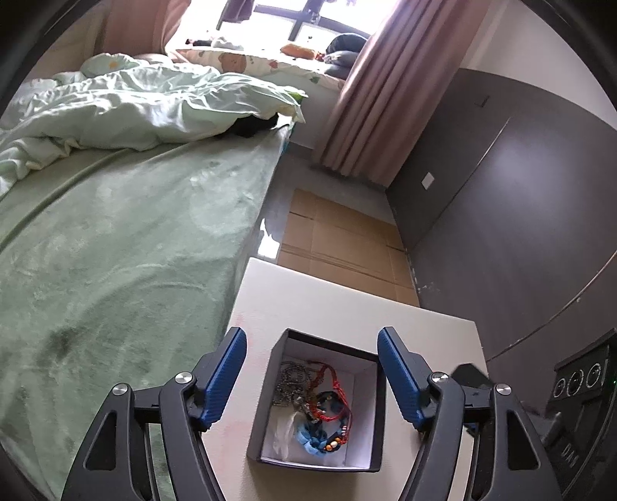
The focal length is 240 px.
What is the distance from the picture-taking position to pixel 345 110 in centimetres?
119.6

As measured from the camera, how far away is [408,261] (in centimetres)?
121.7

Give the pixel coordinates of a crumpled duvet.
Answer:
[135,108]

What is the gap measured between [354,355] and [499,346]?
692 millimetres

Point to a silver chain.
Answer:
(289, 381)

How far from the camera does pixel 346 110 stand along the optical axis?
1.192 metres

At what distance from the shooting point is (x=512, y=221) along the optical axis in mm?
608

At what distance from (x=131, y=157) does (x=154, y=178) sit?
11.6 centimetres

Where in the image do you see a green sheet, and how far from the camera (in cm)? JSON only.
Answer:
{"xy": [115, 269], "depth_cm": 21.0}

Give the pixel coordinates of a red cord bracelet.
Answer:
(328,401)

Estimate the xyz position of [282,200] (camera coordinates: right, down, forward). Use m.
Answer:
(-0.140, -0.343, 1.170)

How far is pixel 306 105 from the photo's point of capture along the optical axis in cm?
126.8

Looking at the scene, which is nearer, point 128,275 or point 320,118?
point 128,275

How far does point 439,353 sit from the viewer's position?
31.0 centimetres

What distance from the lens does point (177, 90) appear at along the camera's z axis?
606mm

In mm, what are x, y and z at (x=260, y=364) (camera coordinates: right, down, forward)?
(-50, 96, 221)

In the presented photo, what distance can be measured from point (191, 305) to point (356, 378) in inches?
7.78

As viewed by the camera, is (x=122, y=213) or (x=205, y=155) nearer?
(x=122, y=213)

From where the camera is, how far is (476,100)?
0.790 metres

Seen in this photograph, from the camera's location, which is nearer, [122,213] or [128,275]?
[128,275]

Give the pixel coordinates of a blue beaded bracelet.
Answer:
(316, 439)

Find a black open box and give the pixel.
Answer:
(259, 420)

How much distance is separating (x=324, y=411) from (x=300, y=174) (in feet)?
4.639
